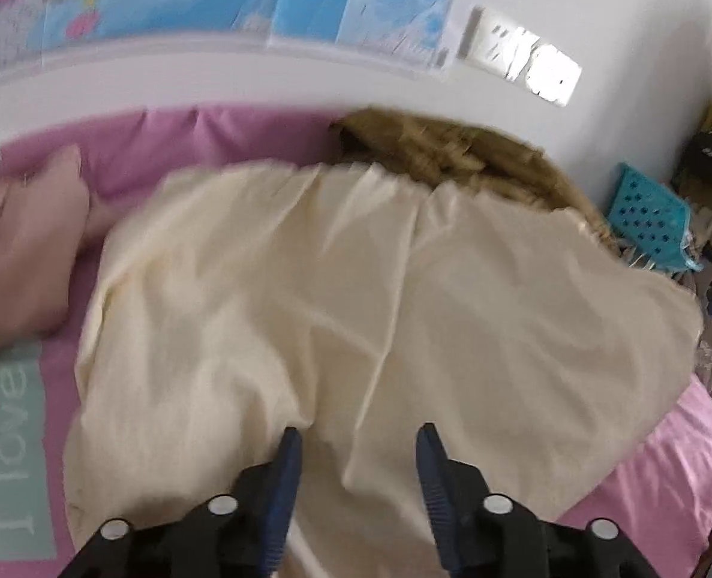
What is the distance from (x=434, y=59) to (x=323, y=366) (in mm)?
431

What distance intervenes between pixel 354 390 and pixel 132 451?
0.275ft

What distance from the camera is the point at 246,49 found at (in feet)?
1.03

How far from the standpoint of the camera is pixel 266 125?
368mm

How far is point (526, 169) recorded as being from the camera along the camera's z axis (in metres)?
0.39

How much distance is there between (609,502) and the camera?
0.16 meters

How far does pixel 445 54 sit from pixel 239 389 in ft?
1.53

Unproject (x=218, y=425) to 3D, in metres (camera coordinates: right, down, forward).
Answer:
(-0.045, 0.043, 0.108)

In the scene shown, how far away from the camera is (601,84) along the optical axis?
49.6 cm

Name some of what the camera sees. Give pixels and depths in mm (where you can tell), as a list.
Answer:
- brown garment (450, 153): 359 mm
- large cream garment (354, 315)

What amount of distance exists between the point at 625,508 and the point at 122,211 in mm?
436

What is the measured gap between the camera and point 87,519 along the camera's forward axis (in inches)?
2.89

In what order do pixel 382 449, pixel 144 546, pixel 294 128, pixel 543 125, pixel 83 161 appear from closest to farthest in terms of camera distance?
1. pixel 144 546
2. pixel 382 449
3. pixel 83 161
4. pixel 294 128
5. pixel 543 125

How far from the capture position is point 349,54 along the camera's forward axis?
1.183 feet

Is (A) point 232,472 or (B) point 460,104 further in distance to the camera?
(B) point 460,104

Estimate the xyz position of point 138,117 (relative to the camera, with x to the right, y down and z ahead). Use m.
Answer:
(-0.218, -0.183, 0.298)

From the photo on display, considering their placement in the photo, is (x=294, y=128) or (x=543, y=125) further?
(x=543, y=125)

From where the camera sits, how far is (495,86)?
0.45 metres
